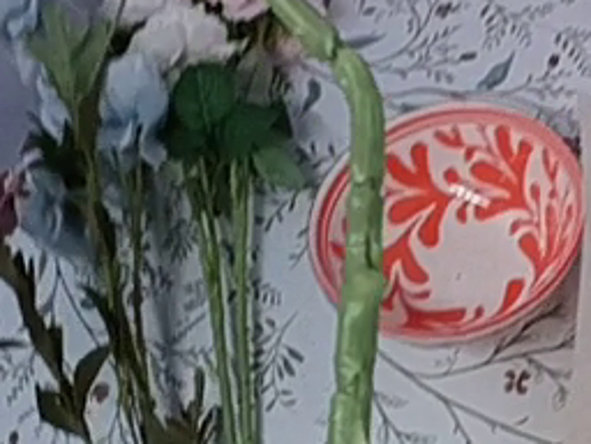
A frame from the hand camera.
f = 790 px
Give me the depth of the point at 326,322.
37 cm
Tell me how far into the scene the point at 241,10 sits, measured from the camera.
46 cm
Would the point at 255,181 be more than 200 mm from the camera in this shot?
Yes
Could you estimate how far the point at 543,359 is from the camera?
32 cm
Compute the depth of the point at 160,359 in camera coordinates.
39 cm
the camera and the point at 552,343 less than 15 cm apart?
No
